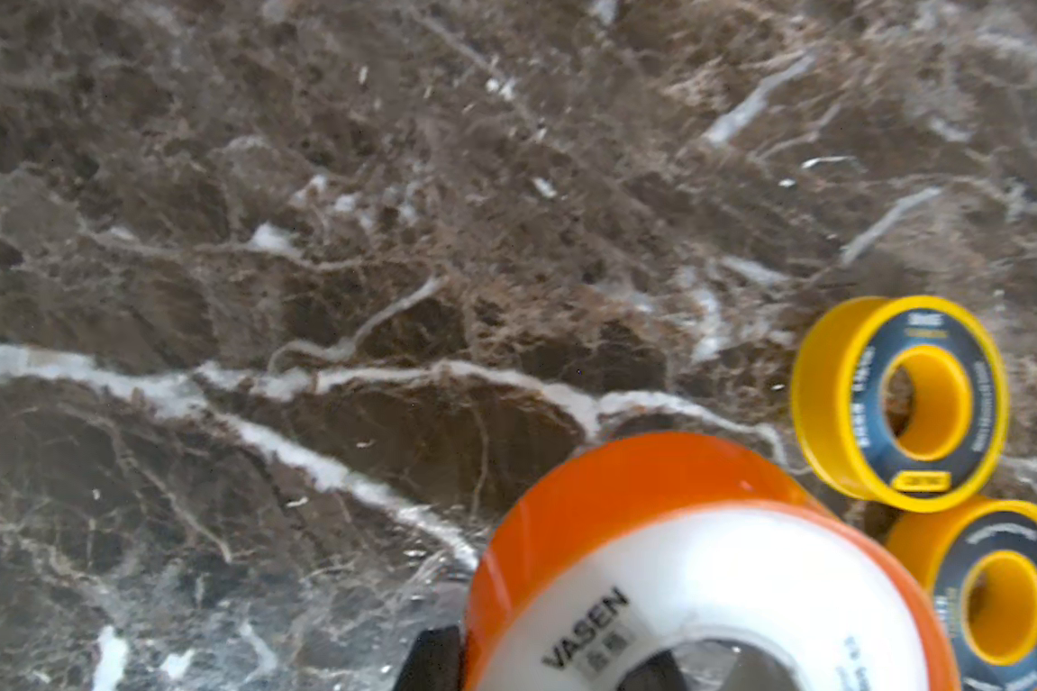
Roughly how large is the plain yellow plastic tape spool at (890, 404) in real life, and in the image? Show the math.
Actual size: about 5.9 cm
Opposite edges: (791, 404), (1007, 404)
Size in pixels = 1007 - 791 = 216 px
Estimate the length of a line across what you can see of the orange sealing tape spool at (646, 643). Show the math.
Actual size: about 6.5 cm
Opposite edges: (467, 643), (948, 643)
Size in pixels = 948 - 467 = 481 px
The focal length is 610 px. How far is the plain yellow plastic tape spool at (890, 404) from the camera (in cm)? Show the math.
Depth = focal length * actual size / size in pixels = 610 * 5.9 / 216 = 16.7 cm
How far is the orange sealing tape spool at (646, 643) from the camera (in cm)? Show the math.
Depth = focal length * actual size / size in pixels = 610 * 6.5 / 481 = 8.2 cm
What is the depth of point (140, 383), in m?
0.14
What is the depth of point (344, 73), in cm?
15.3
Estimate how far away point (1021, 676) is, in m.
0.17
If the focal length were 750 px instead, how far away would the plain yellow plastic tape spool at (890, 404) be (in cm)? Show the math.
Depth = focal length * actual size / size in pixels = 750 * 5.9 / 216 = 20.5 cm
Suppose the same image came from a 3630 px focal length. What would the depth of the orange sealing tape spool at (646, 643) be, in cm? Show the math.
Depth = focal length * actual size / size in pixels = 3630 * 6.5 / 481 = 49.1 cm
